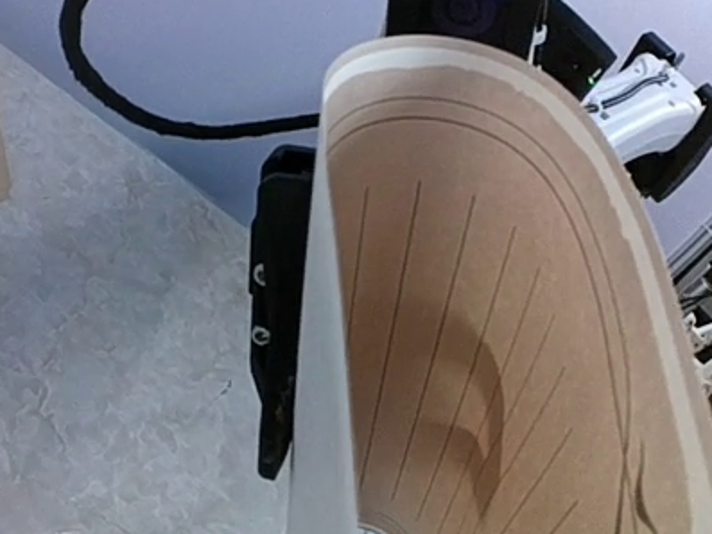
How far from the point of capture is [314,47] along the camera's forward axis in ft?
2.304

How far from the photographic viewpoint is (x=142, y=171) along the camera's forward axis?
0.679 m

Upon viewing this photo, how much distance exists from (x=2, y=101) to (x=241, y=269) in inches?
12.71

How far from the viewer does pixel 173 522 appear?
0.400 metres

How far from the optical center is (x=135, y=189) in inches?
25.40

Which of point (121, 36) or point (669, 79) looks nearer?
point (669, 79)

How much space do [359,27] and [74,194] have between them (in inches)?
14.17

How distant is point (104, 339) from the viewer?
1.561 feet

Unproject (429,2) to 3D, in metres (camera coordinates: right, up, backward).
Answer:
(0.017, 0.061, -0.138)

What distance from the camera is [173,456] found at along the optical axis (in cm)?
44.1

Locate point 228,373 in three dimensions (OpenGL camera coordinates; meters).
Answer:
(-0.112, -0.094, -0.547)

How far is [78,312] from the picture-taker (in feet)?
1.559

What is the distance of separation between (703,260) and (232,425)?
618 millimetres

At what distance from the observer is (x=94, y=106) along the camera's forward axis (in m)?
0.702

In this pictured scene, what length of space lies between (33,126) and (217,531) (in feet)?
1.490

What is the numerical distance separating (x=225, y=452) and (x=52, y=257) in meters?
0.220

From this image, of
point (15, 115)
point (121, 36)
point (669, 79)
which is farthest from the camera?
point (121, 36)

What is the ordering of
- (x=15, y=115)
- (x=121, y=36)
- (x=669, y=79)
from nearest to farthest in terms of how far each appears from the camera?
(x=669, y=79) → (x=15, y=115) → (x=121, y=36)

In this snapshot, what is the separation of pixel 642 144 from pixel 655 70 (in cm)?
7.5

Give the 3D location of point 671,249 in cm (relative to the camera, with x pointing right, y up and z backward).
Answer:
(41.5, 2.4, -76.5)

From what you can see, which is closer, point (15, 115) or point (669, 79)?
point (669, 79)

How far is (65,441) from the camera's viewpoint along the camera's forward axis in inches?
15.21
